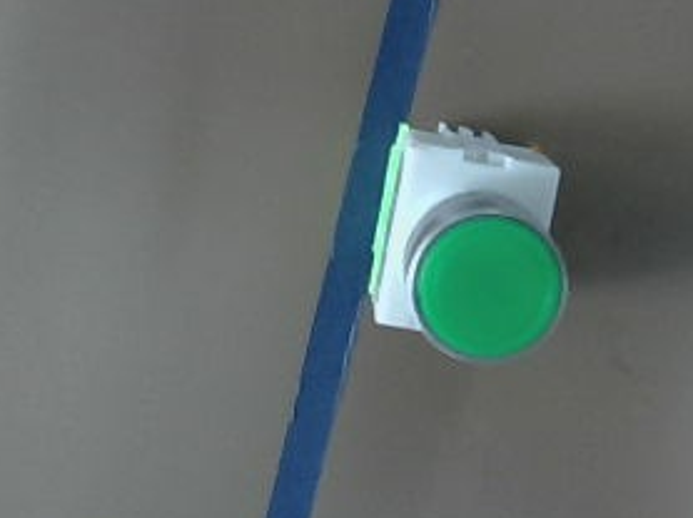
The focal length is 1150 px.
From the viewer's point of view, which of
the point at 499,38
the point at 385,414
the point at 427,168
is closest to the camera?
the point at 427,168

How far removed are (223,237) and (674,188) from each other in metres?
0.101

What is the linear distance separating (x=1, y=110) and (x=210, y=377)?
75 millimetres

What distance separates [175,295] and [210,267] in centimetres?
1.0

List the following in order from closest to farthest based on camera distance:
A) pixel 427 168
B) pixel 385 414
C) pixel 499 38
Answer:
pixel 427 168 → pixel 499 38 → pixel 385 414

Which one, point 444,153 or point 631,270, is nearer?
point 444,153

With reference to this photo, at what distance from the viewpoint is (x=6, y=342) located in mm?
263

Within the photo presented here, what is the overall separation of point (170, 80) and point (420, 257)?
8.2 cm

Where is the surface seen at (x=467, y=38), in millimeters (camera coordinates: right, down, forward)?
(26, -48, 246)

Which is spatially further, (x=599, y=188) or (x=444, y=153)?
(x=599, y=188)

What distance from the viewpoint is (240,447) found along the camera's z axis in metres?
0.269

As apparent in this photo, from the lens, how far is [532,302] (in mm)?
198

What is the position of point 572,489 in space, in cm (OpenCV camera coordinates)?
(5.2, 5.3, 27.1)

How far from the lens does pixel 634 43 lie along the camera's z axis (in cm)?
24.6

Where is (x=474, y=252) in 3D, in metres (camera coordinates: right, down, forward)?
(0.022, -0.001, 0.196)

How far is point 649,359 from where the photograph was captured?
0.264 meters

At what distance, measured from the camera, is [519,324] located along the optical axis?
0.199 meters

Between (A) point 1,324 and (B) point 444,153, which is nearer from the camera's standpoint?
(B) point 444,153

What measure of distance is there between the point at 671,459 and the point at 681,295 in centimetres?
3.9

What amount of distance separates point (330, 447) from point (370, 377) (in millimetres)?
19

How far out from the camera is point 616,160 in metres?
0.253

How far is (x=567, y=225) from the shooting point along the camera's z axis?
25.6 centimetres

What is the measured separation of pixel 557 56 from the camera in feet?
0.810
